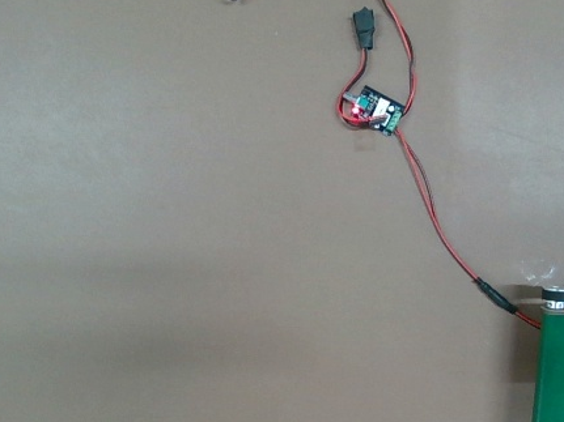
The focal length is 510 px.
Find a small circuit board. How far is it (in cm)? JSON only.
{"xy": [372, 105], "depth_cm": 53.7}
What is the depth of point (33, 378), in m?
0.60
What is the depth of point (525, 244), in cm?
57.2
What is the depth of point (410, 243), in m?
0.57
